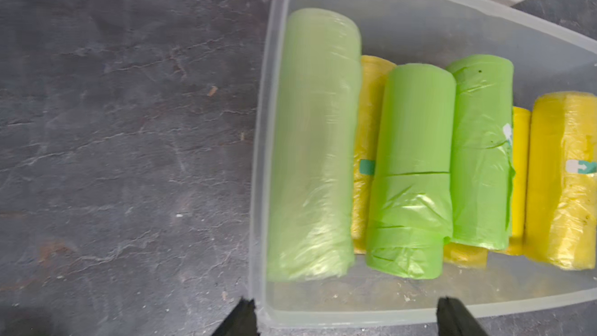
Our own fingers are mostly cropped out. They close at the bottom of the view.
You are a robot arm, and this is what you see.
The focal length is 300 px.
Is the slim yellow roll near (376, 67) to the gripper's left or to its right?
right
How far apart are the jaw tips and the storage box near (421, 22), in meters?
approximately 0.202 meters
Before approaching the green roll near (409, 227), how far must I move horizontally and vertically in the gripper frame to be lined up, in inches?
right: 1.5 inches, down: 1.2 inches
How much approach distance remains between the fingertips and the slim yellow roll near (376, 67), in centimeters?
approximately 16.7 centimeters
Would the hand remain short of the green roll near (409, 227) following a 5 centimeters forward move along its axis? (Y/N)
Y
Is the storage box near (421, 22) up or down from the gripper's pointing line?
up
